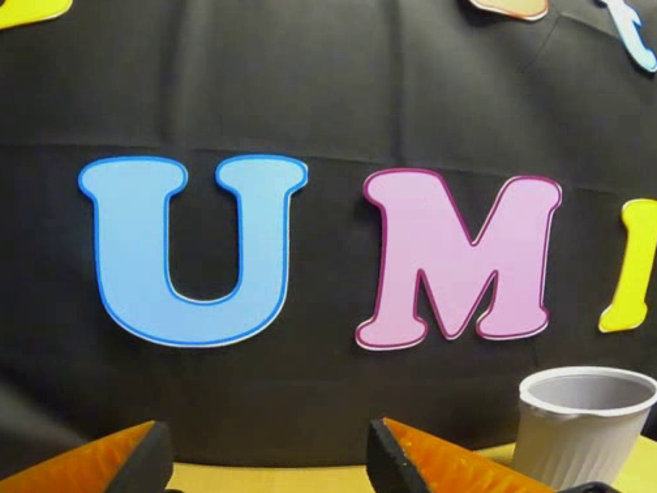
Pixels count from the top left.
How distant is the spot at pixel 211,421 from the garbage bin at 584,425?
a. 26 centimetres b. 37 centimetres c. 18 centimetres d. 53 centimetres
Answer:
d. 53 centimetres
depth of the garbage bin at 584,425
a. 26 centimetres b. 40 centimetres c. 93 centimetres d. 61 centimetres
Answer:
b. 40 centimetres
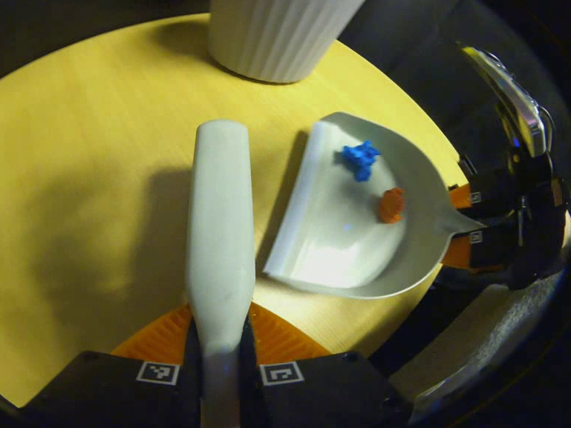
How distant is the spot at pixel 97,295 from the round yellow wooden table at 39,185?
a. 16 centimetres b. 33 centimetres c. 7 centimetres d. 69 centimetres
Answer:
a. 16 centimetres
depth of the dustpan at 336,245
a. 16 centimetres b. 42 centimetres c. 26 centimetres
Answer:
c. 26 centimetres
